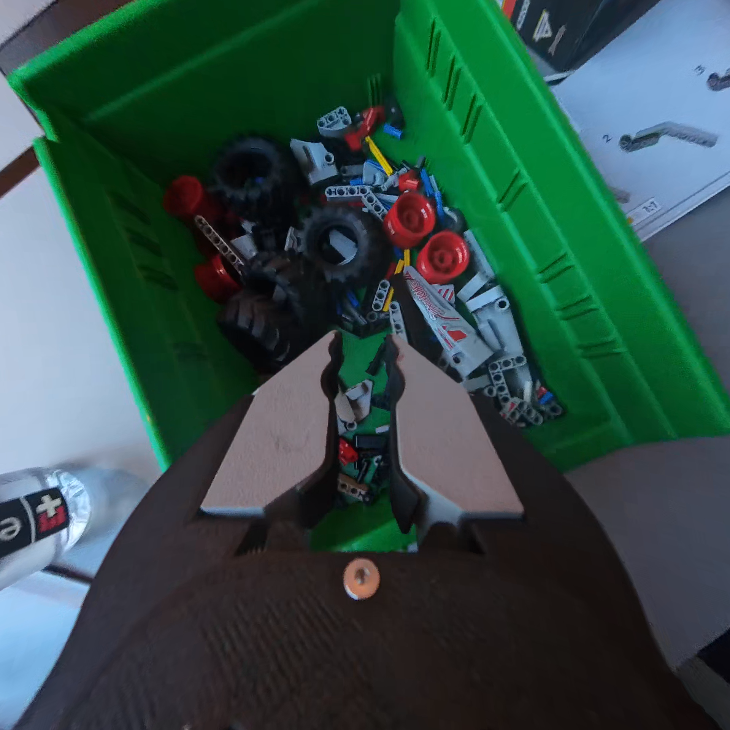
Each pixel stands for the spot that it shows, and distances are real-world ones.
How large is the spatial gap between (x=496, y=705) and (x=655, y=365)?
0.149m

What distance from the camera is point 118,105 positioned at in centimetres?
16.9

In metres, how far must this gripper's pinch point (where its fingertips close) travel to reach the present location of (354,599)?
0.116

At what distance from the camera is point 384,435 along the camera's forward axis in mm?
216

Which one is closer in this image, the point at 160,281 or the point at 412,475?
the point at 412,475

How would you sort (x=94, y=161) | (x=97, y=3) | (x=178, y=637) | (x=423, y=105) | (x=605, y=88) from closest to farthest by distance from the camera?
(x=178, y=637) < (x=94, y=161) < (x=423, y=105) < (x=605, y=88) < (x=97, y=3)

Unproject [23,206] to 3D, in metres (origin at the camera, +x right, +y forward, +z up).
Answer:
(-0.284, 0.255, 0.132)

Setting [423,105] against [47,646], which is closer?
[423,105]

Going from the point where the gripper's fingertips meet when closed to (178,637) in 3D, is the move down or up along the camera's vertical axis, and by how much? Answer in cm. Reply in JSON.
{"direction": "down", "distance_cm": 5.4}

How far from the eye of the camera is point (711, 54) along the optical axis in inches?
8.15

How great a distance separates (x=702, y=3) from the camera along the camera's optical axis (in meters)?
0.204

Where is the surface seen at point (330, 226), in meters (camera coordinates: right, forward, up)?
(-0.023, 0.201, 0.091)

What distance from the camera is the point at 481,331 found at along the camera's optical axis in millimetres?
208

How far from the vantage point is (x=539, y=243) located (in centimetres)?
16.2

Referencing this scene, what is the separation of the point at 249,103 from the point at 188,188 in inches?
2.68

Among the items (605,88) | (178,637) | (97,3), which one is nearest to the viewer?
(178,637)

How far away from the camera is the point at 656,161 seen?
0.214 metres

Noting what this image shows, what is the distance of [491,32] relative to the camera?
134 millimetres

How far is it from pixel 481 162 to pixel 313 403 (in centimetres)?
17.3

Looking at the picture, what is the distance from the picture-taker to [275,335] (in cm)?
17.8

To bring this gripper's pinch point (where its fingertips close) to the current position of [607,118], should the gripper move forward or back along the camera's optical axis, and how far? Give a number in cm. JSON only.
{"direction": "forward", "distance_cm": 6.8}

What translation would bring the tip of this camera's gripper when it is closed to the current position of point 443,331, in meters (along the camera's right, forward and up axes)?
(0.053, 0.054, 0.007)

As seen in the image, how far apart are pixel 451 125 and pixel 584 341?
5.78 inches

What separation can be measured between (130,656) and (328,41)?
0.273 m

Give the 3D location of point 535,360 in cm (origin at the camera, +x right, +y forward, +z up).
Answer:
(11.5, 20.7, 0.3)

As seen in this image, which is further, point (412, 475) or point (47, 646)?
point (47, 646)

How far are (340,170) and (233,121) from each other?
0.075 m
